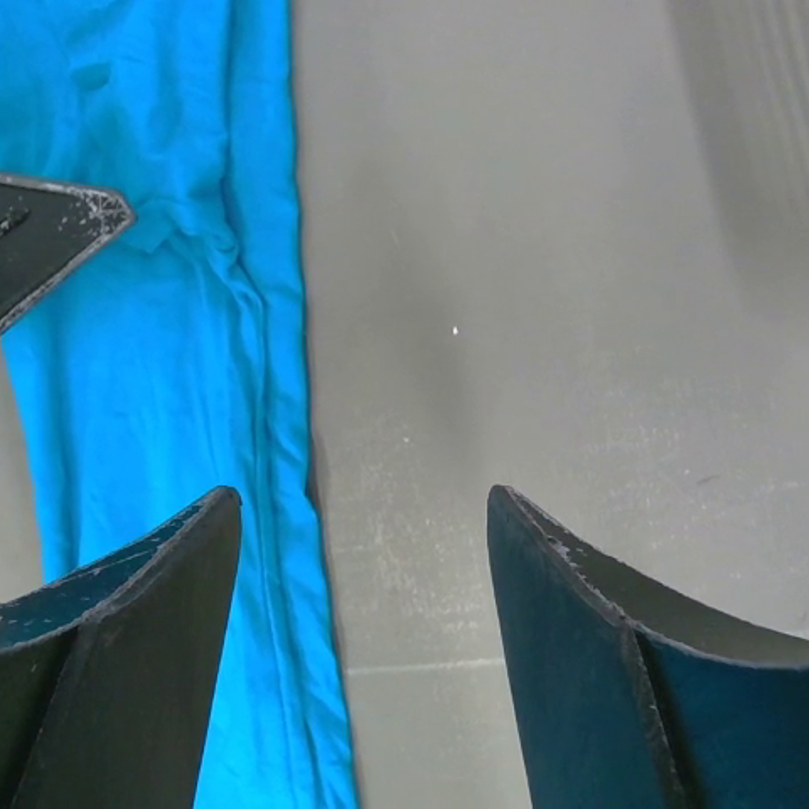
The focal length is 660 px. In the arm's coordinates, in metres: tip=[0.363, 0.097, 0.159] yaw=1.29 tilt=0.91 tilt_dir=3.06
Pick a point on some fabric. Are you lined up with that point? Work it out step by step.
Fabric: at (160, 380)
Spot straight below the gripper: (448, 459)
Offset right in the picture ≈ -0.125 m
Offset up in the picture ≈ 0.034 m
Picture right, in the arm's axes = (cos(yaw), sin(yaw)) = (cos(1.29), sin(1.29)) = (0.277, 0.961)
Picture up, in the arm's axes = (-sin(yaw), cos(yaw)) = (-0.961, 0.277)
Move = offset right × picture right + offset up × picture up = -0.125 × (0.277, 0.961) + 0.034 × (-0.961, 0.277) = (-0.067, -0.111) m
Goal = tip + move = (0.363, 0.097) + (-0.067, -0.111) = (0.296, -0.014) m
Distance to move = √((-0.067)² + (-0.111)²) = 0.130 m
Lined up (within 0.02 m)? 0.130 ≥ 0.02, so no
